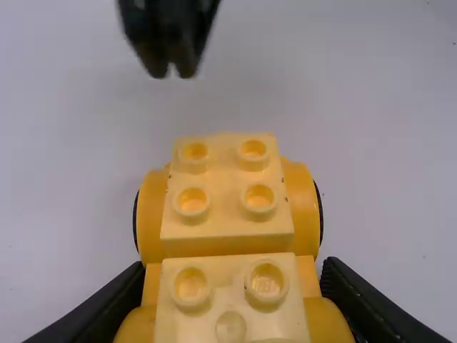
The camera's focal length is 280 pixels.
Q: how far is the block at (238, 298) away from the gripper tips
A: 0.033 m
